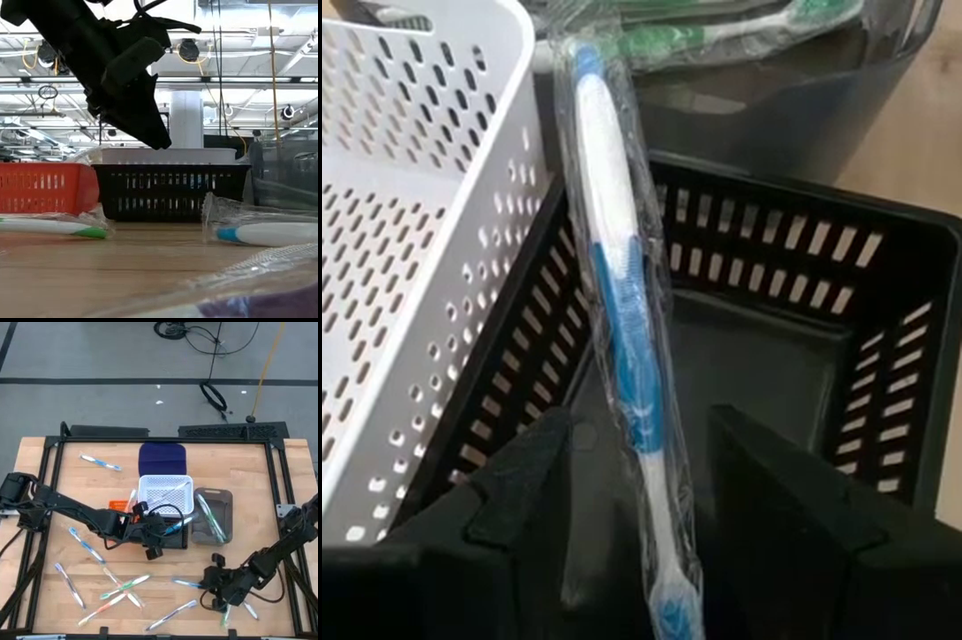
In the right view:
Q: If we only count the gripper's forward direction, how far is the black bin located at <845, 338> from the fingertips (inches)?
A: Estimated 3.1 in.
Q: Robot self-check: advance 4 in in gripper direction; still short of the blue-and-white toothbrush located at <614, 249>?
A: No.
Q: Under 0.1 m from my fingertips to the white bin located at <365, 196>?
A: No.
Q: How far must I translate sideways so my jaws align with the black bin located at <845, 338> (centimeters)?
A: Best guess: 7.6 cm to the right.
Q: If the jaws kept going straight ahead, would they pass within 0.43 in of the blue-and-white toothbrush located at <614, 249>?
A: No.
